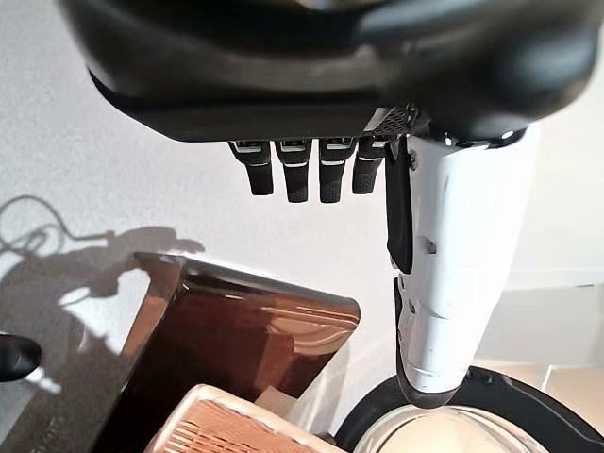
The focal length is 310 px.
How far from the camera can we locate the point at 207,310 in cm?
30.9

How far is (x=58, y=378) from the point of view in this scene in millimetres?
469

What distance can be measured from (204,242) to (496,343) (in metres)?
1.027

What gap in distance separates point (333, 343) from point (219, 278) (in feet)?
0.703

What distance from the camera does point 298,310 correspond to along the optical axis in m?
0.371

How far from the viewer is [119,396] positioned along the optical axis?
1.090ft

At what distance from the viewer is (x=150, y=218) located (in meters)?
0.610

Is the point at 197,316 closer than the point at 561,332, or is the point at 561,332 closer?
the point at 197,316

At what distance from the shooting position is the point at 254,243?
0.746 metres

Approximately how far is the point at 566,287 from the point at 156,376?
1613mm

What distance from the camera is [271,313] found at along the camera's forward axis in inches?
13.94

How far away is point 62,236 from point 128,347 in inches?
8.71

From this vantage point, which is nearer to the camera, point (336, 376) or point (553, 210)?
point (336, 376)

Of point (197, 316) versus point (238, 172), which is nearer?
point (197, 316)

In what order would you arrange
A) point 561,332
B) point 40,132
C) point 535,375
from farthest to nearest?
1. point 561,332
2. point 535,375
3. point 40,132

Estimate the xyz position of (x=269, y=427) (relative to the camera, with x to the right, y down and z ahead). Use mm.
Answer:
(-38, 190, 277)

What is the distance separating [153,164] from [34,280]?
0.285 metres

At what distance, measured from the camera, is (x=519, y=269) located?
1343 mm

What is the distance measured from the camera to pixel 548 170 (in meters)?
1.181

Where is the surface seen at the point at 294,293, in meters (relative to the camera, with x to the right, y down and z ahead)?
(-0.019, 0.091, 0.371)

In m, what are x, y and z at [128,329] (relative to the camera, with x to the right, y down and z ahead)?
(-0.323, 0.197, 0.540)

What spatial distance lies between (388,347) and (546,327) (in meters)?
0.620

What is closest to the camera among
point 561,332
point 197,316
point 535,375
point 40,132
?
point 197,316
